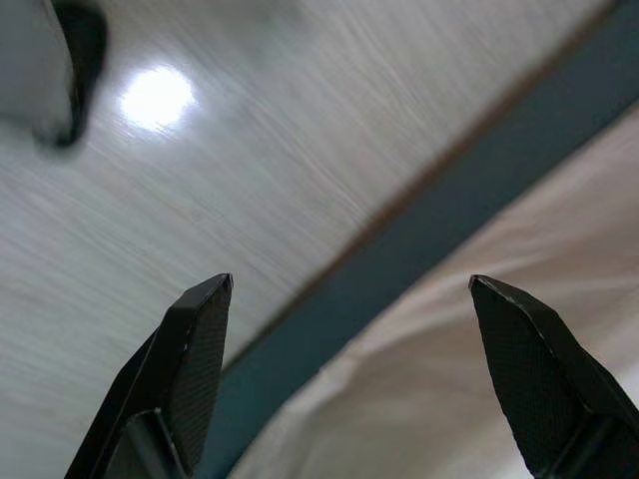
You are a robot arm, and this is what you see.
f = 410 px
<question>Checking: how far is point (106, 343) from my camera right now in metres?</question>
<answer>0.626</answer>
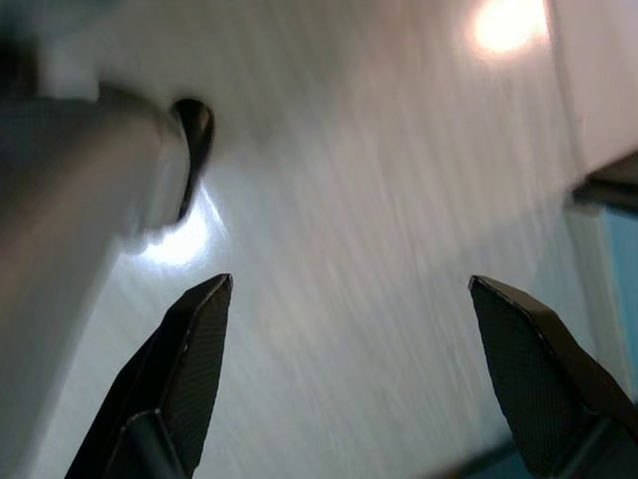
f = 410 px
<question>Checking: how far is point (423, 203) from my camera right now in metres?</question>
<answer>0.649</answer>
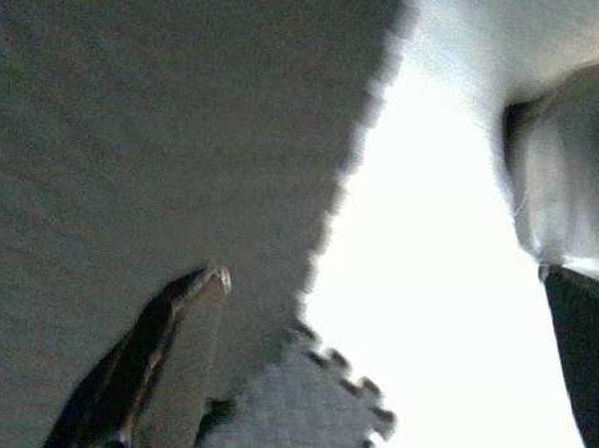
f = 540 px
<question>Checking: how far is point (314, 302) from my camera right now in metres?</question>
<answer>0.681</answer>
